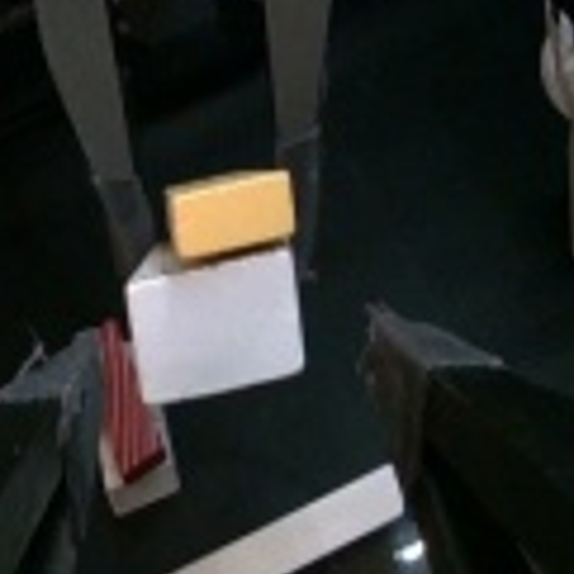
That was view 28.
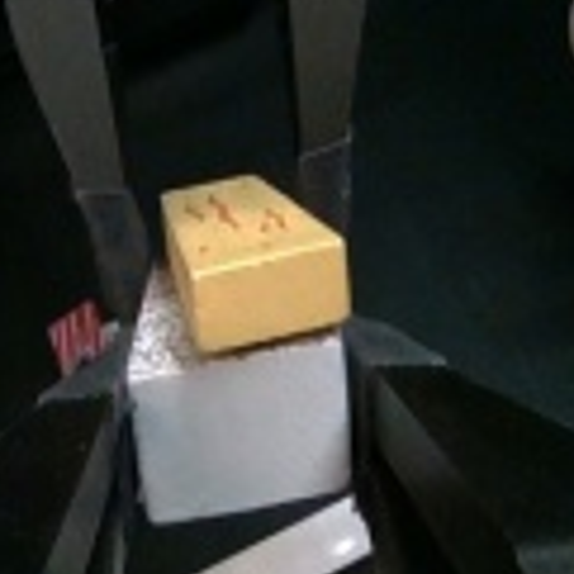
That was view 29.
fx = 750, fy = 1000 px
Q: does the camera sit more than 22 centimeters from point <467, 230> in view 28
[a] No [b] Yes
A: b
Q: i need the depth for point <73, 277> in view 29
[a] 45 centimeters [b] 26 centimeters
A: a
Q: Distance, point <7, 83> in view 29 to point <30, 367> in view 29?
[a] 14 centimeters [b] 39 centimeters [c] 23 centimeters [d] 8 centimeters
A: c
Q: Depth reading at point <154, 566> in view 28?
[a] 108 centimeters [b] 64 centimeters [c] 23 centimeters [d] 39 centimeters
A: d
